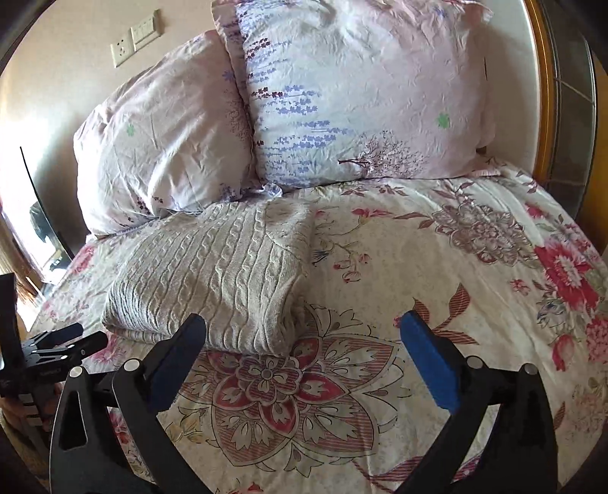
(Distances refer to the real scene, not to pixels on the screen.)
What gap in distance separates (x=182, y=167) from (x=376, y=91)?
1.055 feet

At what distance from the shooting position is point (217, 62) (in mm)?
282

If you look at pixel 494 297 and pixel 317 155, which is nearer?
pixel 494 297

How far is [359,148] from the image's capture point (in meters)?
0.32

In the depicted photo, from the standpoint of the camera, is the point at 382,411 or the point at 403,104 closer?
the point at 382,411

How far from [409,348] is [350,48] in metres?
0.35

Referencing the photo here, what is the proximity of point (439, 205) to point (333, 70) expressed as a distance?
9.46 inches

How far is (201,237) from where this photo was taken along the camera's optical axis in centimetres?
24.7

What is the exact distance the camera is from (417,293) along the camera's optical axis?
0.19m

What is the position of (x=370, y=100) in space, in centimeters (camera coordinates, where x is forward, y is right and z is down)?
(26.4, 9.0, -19.8)

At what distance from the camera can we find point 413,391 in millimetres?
126

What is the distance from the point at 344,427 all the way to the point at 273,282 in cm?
11.8

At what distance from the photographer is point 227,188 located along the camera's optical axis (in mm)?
374

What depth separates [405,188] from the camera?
12.85 inches

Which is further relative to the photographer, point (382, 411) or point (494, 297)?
point (494, 297)

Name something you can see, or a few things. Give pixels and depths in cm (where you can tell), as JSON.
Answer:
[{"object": "floral bedspread", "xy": [436, 266], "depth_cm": 21.1}, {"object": "switch plate", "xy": [145, 30]}, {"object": "folded beige cable-knit sweater", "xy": [213, 274]}, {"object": "wall socket", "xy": [122, 54]}]

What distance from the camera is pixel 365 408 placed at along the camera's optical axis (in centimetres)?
12.9

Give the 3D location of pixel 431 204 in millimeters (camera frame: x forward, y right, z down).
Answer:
(291, 179, -59)
